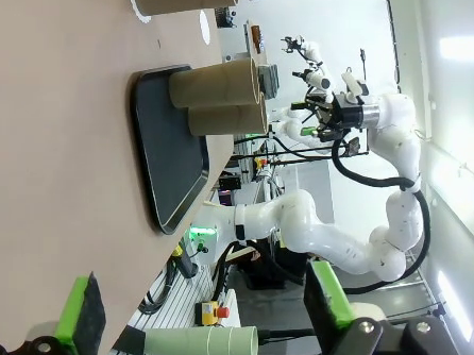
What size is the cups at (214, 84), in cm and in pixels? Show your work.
Actual size ≈ 16.1 cm
Endpoints: (169, 89), (257, 80)
Apparent size = √((257 - 169)² + (89 - 80)²) = 88 px
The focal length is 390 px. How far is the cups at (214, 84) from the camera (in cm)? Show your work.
Depth = focal length · actual size / apparent size = 390 · 16.1 / 88 = 71.4 cm
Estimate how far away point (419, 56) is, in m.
3.664
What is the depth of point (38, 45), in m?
0.347
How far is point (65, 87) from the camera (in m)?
0.389
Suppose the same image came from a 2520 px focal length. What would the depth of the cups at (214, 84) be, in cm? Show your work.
Depth = focal length · actual size / apparent size = 2520 · 16.1 / 88 = 461.0 cm
